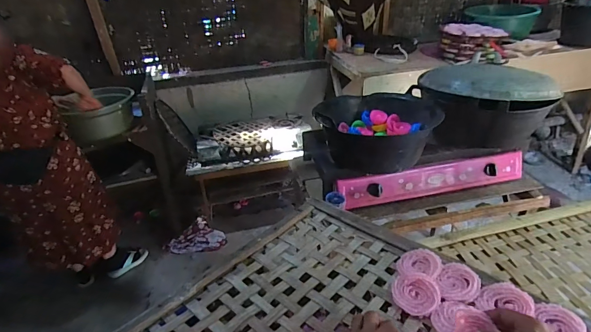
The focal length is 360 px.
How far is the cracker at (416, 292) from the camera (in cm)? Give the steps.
Edges: (391, 295), (441, 296)
True size ≈ 8.4 cm
Size in the image = √((441 - 391)² + (296 - 295)²) = 50 px
Distance = focal length × true size / size in the image = 360 × 8.4 / 50 = 60.5 cm
